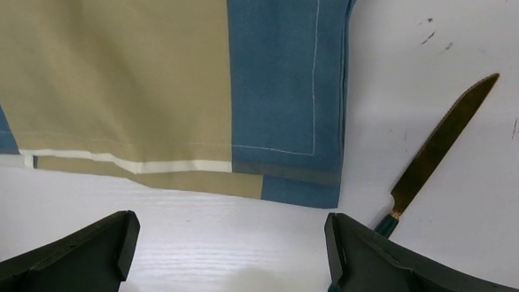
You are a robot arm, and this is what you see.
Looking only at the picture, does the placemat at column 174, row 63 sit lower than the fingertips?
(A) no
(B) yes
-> (A)
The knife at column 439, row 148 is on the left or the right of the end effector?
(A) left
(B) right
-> (B)
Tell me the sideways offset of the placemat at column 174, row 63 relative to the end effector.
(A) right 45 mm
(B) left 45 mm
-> (B)
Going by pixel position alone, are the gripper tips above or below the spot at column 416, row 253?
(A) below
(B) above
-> (B)
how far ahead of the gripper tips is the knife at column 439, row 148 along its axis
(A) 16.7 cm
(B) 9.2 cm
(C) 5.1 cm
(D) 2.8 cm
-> (B)
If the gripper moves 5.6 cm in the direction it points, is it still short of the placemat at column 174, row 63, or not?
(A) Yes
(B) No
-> (A)
